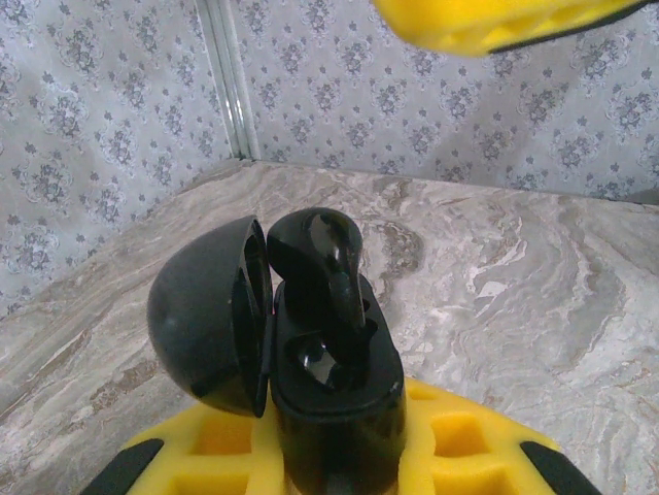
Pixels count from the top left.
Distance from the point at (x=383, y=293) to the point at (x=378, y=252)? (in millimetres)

74 mm

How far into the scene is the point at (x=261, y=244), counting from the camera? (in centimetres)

8.1 cm

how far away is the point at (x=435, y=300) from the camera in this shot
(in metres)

0.420 m

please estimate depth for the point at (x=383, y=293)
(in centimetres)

43.5 cm

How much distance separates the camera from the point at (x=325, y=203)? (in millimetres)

596 mm

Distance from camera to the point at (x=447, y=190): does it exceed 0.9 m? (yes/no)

no

